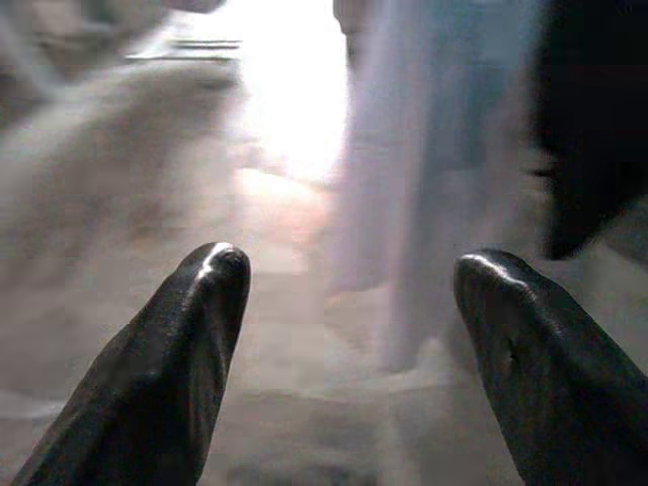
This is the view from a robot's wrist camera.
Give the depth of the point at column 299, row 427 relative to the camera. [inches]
Roughly 30.0in.
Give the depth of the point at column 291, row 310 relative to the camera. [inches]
Roughly 34.8in.
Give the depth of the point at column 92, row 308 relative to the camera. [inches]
Roughly 35.7in.
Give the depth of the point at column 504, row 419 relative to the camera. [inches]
Roughly 3.0in.
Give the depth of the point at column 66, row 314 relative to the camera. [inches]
Roughly 35.6in.
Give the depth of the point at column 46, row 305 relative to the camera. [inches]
Roughly 36.4in.
